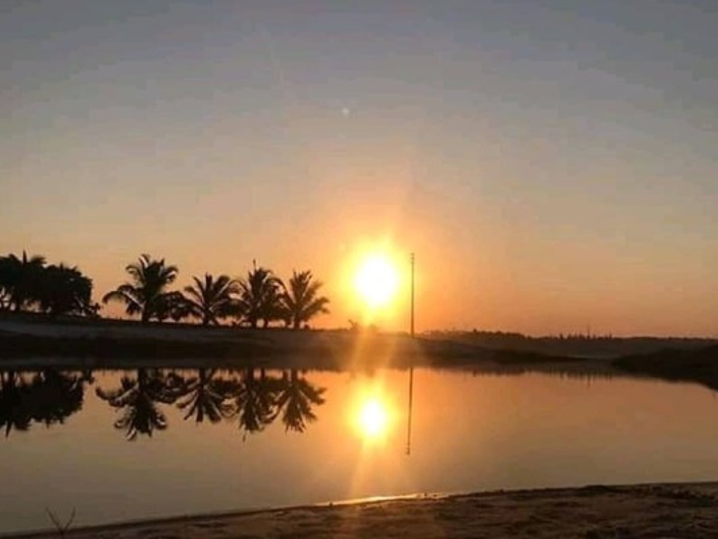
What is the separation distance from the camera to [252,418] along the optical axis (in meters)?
20.4

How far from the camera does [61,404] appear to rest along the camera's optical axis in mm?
22374

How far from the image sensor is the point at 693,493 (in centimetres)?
1124

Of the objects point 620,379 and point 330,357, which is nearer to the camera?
point 620,379

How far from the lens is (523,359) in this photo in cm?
7934

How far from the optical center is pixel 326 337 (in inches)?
2857

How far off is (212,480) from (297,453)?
311cm

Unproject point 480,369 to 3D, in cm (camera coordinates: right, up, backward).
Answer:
(738, -611, -5520)

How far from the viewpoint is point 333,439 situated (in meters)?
17.3

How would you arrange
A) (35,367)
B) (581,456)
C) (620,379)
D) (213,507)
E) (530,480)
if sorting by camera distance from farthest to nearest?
(620,379) > (35,367) > (581,456) > (530,480) > (213,507)

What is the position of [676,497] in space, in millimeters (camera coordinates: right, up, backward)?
(3812, -2738, -10883)

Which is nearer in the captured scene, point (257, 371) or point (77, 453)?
point (77, 453)

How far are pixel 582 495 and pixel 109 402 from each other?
15.8 m

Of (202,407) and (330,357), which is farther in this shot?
(330,357)

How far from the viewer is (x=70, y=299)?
64.6 meters

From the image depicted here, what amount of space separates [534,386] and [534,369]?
20.2 m

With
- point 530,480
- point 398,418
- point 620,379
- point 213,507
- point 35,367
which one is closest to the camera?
point 213,507

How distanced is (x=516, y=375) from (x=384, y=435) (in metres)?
32.4

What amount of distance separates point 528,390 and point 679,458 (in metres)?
19.1

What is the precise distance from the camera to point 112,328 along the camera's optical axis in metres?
59.2

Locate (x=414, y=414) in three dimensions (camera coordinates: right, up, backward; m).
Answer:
(1.40, -3.67, -22.97)

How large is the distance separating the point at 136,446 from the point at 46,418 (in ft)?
15.6

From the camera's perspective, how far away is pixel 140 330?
197 feet
